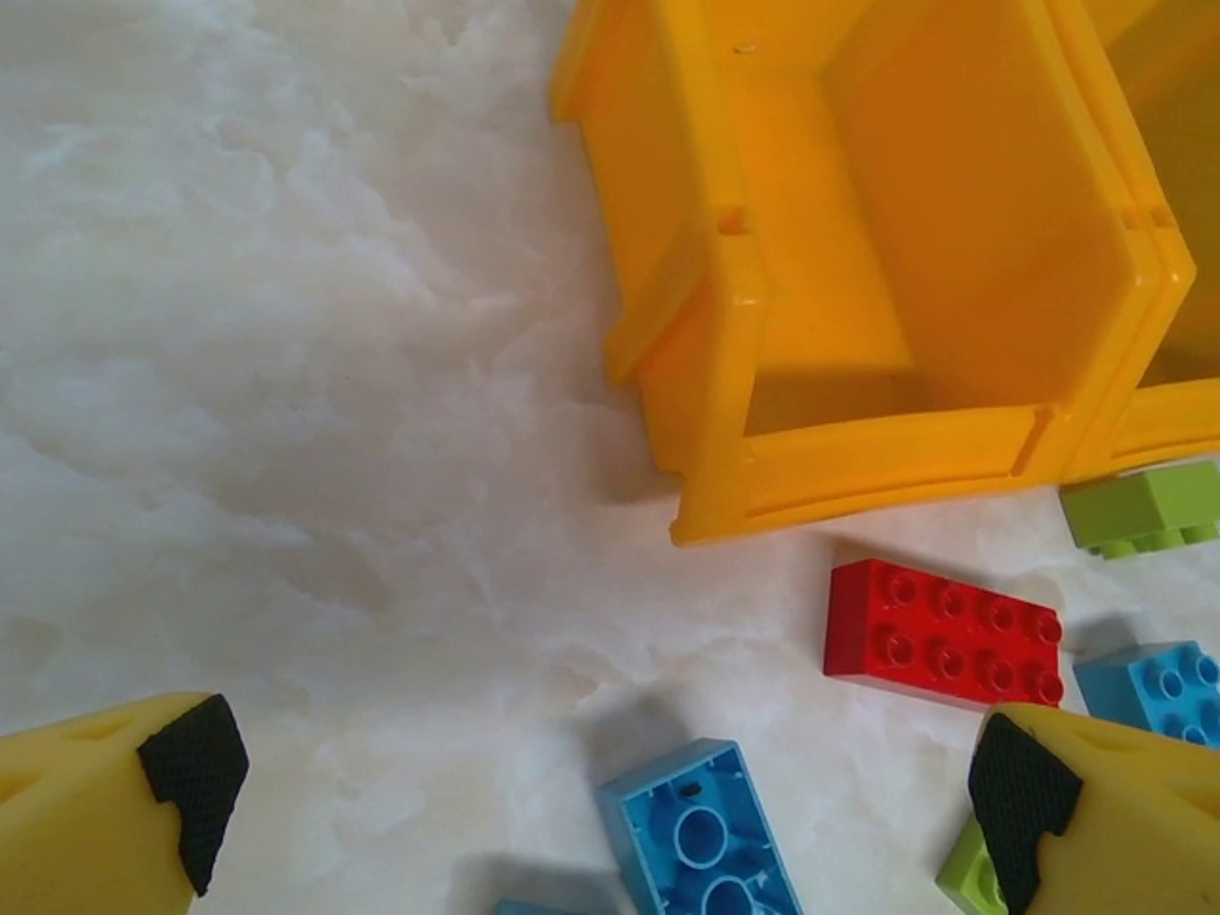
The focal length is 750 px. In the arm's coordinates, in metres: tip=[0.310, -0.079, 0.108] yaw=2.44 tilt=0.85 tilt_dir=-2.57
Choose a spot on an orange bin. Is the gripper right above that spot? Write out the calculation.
Orange bin: at (904, 265)
Spot straight below the gripper: (475, 733)
Offset right in the image ≈ 0.129 m
Offset up in the image ≈ 0.145 m
Image right, in the arm's axes = (cos(yaw), sin(yaw)) = (cos(2.44), sin(2.44)) = (-0.764, 0.645)
Image up, in the arm's axes = (-sin(yaw), cos(yaw)) = (-0.645, -0.764)
Move = offset right × image right + offset up × image up = 0.129 × (-0.764, 0.645) + 0.145 × (-0.645, -0.764) = (-0.192, -0.028) m
Goal = tip + move = (0.310, -0.079) + (-0.192, -0.028) = (0.118, -0.107) m
Length of the move = √((-0.192)² + (-0.028)²) = 0.194 m
Lined up (within 0.02 m)? 0.194 ≥ 0.02, so no
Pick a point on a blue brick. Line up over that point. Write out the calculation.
Blue brick: at (683, 818)
Spot straight below the gripper: (475, 733)
Offset right in the image ≈ 0.045 m
Offset up in the image ≈ -0.019 m
Image right, in the arm's axes = (cos(yaw), sin(yaw)) = (cos(2.44), sin(2.44)) = (-0.764, 0.645)
Image up, in the arm's axes = (-sin(yaw), cos(yaw)) = (-0.645, -0.764)
Move = offset right × image right + offset up × image up = 0.045 × (-0.764, 0.645) + (-0.019) × (-0.645, -0.764) = (-0.022, 0.044) m
Goal = tip + move = (0.310, -0.079) + (-0.022, 0.044) = (0.288, -0.035) m
Length of the move = √((-0.022)² + 0.044²) = 0.049 m
Lined up to begin with (within 0.02 m)? 0.049 ≥ 0.02, so no
